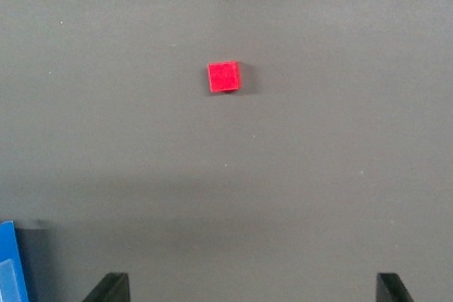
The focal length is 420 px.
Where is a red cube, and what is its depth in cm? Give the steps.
Location: (224, 74)
Edges: (208, 78), (239, 75)
Apparent span = sqrt((239 - 208)^2 + (78 - 75)^2) = 31 px
Real span ≈ 4.1 cm
Distance from the camera = focal length * real span / apparent span = 420 * 4.1 / 31 = 55.5 cm
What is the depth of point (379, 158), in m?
0.589
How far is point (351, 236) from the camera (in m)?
0.609
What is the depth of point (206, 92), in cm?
57.6
